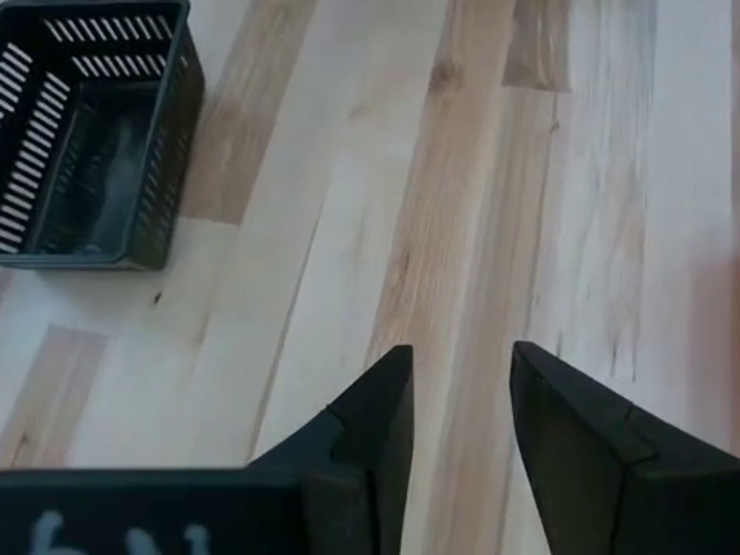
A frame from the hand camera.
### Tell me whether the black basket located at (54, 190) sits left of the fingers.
yes

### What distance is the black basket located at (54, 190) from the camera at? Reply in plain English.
Relative to the camera, the black basket located at (54, 190) sits at a depth of 30.0 cm.

